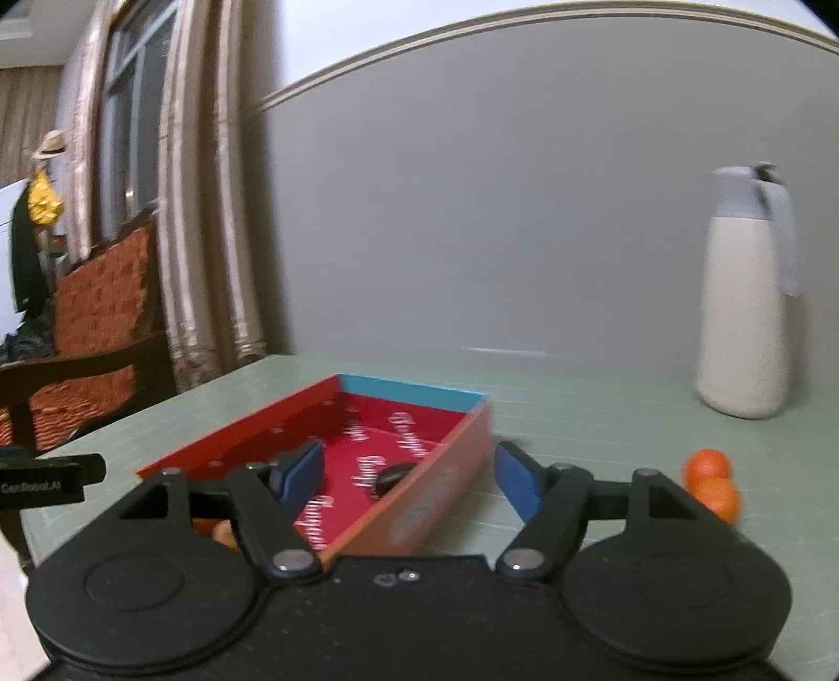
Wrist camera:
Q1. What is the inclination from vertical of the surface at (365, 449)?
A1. ~88°.

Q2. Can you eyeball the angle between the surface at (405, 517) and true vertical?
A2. ~3°.

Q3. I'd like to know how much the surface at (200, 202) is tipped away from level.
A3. ~90°.

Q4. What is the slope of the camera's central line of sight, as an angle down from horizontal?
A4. ~14°.

